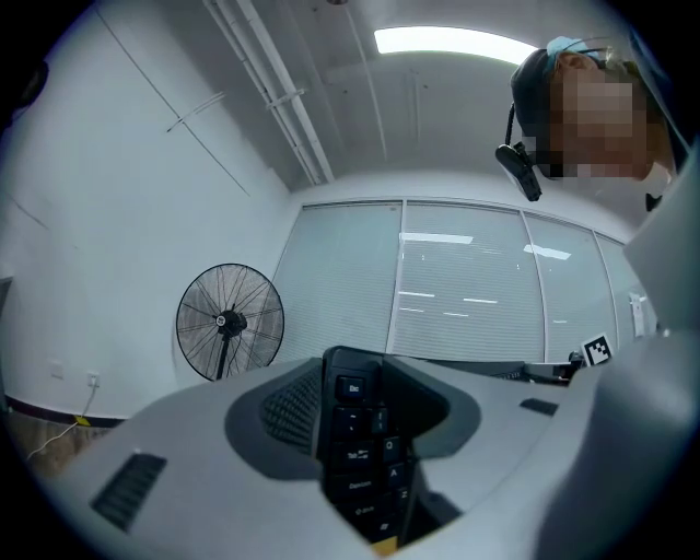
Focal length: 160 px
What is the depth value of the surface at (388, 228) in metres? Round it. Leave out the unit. 1.3
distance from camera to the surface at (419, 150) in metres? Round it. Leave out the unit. 1.6
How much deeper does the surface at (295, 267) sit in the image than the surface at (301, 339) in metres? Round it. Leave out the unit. 0.3
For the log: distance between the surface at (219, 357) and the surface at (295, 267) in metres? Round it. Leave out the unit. 0.9
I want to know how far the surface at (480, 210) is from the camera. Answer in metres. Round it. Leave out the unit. 1.1
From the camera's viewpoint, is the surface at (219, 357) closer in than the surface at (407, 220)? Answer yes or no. Yes
